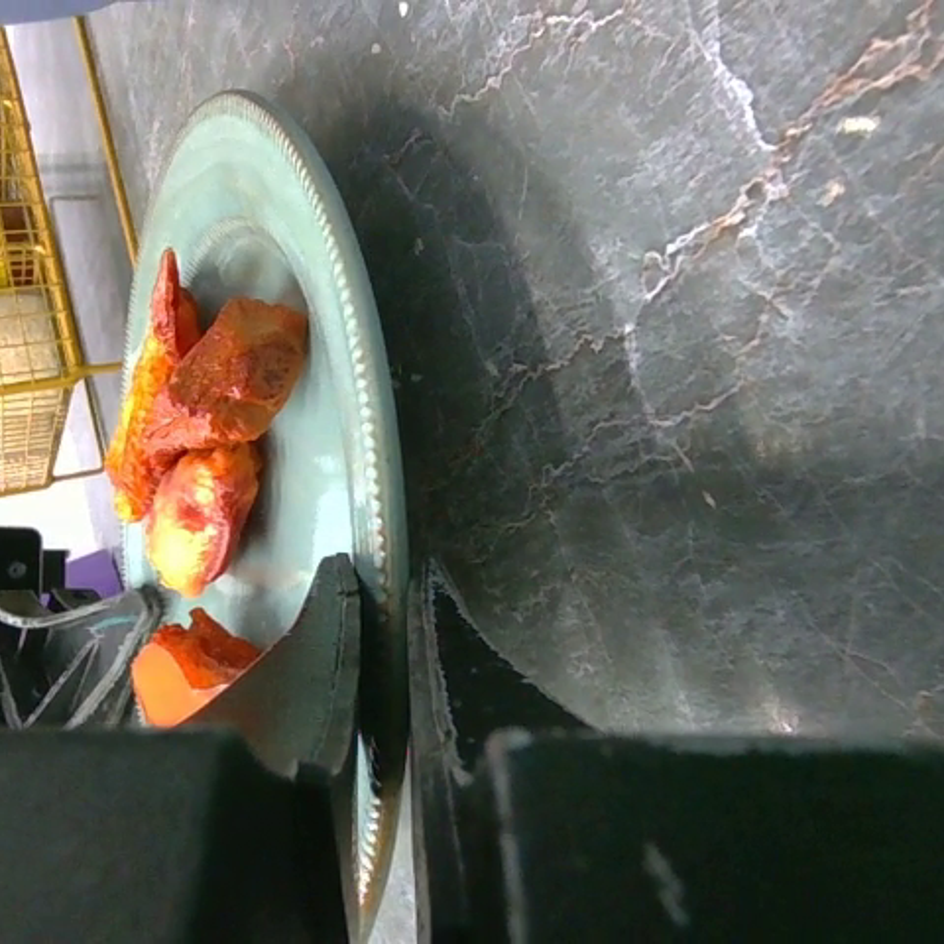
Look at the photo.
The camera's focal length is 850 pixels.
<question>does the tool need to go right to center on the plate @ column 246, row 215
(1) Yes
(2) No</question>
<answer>2</answer>
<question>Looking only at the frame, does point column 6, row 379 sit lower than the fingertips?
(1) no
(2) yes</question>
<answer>1</answer>
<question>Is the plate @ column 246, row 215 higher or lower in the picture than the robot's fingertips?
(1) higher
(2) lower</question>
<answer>1</answer>
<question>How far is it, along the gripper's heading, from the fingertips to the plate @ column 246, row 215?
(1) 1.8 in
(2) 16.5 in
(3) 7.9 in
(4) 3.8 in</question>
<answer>4</answer>
